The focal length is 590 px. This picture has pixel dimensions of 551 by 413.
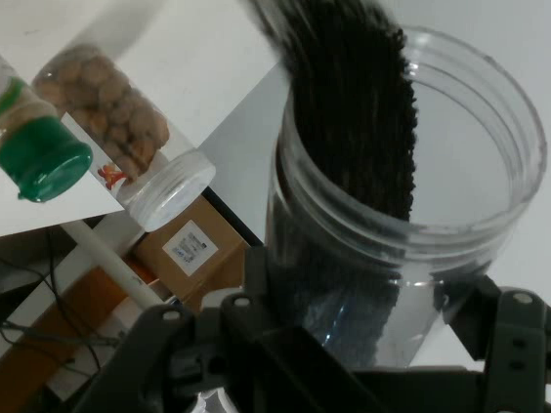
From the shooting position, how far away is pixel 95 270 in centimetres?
126.2

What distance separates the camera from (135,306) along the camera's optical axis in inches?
49.11

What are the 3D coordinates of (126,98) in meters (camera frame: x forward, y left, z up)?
(0.391, 0.099, 0.072)

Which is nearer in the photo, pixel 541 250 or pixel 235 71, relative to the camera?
pixel 235 71

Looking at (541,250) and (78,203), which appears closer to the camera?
(78,203)

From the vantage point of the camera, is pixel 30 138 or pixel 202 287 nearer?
pixel 30 138

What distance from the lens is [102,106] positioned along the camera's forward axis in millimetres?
383

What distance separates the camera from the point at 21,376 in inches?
55.27

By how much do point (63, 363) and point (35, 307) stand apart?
0.506 ft

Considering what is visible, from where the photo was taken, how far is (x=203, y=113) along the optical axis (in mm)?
710

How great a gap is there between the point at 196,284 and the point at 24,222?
0.85 metres

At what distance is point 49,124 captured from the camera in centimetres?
26.2

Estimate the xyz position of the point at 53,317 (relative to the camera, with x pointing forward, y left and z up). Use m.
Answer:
(1.328, 0.499, -0.250)

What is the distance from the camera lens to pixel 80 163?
270mm

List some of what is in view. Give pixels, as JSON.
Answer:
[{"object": "jar", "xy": [409, 194]}]

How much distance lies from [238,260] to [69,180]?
3.526 feet

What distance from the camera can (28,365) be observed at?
1395mm

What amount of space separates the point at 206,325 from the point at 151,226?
26.0 centimetres
